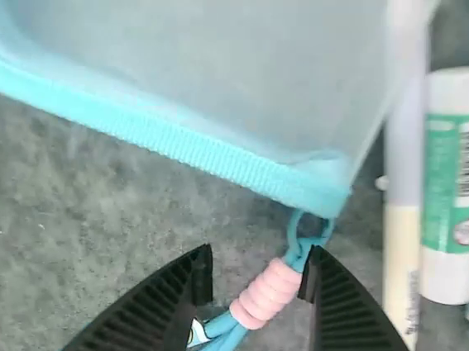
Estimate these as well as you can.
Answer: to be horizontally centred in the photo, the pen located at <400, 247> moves left.
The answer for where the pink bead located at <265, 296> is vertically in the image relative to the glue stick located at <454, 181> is down.
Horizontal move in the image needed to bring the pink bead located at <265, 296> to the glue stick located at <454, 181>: right.
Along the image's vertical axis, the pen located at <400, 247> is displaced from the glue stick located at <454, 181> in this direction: down.
